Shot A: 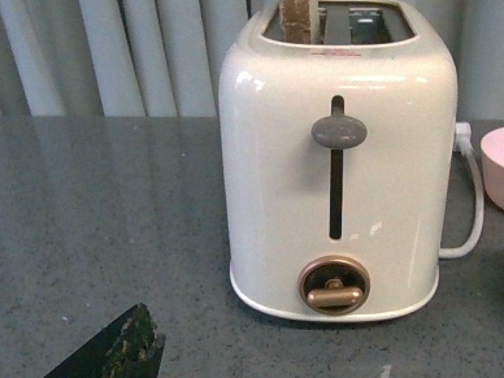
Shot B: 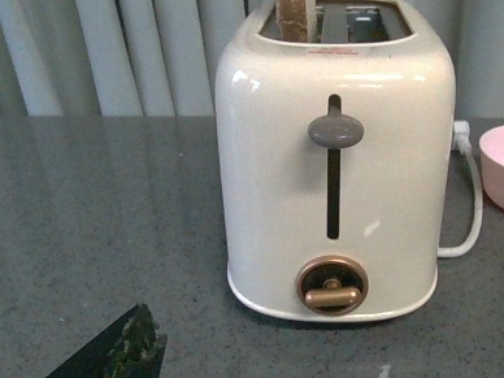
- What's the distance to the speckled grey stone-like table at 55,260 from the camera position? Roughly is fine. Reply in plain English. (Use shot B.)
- The distance from the camera to the speckled grey stone-like table at 55,260 comes out to 39 centimetres.
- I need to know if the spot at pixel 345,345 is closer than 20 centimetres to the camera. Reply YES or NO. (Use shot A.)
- NO.
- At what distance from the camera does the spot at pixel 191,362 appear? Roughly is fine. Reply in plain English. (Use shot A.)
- Measured from the camera, the spot at pixel 191,362 is 29 centimetres away.
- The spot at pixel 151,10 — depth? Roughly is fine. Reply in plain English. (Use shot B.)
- In camera coordinates, the spot at pixel 151,10 has a depth of 58 centimetres.
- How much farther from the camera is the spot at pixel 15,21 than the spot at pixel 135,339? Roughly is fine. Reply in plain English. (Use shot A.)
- The camera's distance to the spot at pixel 15,21 is greater than its distance to the spot at pixel 135,339 by 52 centimetres.
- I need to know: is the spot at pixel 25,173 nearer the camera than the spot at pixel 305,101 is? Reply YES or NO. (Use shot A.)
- NO.
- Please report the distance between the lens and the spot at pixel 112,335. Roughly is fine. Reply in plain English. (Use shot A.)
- The spot at pixel 112,335 sits 9 centimetres from the camera.
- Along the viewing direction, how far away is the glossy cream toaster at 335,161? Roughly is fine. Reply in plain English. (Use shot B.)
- Looking through the camera, the glossy cream toaster at 335,161 is about 24 centimetres away.
